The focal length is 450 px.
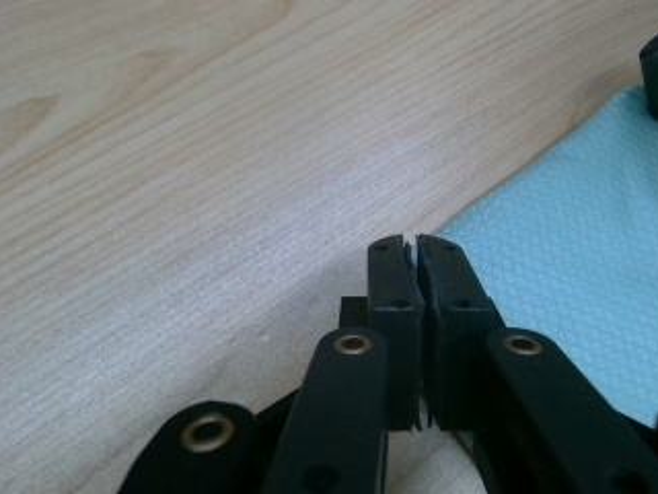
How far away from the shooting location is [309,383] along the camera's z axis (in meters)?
0.062

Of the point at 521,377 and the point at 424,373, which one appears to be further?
the point at 424,373

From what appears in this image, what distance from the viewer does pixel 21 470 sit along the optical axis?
0.097 meters

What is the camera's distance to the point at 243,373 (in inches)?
4.20

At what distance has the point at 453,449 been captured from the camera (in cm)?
10.1

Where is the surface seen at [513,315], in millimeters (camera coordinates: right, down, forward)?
(41, 15, 97)

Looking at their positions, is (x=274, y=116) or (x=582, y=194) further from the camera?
(x=274, y=116)

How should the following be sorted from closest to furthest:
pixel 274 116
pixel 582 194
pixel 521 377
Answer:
pixel 521 377, pixel 582 194, pixel 274 116

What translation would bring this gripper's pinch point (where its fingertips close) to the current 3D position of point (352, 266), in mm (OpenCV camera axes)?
(-13, -2, 7)

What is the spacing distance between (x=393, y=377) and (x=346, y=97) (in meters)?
0.097

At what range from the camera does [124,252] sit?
0.118 meters

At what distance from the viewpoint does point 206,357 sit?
108 millimetres

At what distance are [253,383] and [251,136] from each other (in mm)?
71

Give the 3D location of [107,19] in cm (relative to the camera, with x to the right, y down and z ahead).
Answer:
(-7.1, -7.4, 15.0)

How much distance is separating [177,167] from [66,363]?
2.22 inches

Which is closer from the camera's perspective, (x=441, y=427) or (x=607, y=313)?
(x=441, y=427)

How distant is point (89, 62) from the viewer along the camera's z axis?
142 millimetres

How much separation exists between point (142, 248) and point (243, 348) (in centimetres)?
3.7

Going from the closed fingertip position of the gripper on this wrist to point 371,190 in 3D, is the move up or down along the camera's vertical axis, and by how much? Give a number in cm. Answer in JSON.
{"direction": "up", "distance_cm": 2.4}

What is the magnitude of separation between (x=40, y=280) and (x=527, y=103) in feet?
0.499

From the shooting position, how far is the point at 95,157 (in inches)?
5.06

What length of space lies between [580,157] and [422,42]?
6.9 centimetres

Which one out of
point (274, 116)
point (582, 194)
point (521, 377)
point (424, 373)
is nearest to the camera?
point (521, 377)

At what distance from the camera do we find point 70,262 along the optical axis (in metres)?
0.116

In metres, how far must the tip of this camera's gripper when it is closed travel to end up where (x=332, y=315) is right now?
0.021

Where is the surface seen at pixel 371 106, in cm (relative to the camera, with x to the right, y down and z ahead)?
(1.4, -4.5, 14.2)

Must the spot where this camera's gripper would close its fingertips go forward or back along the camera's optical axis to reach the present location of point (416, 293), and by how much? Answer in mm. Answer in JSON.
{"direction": "back", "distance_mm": 33}
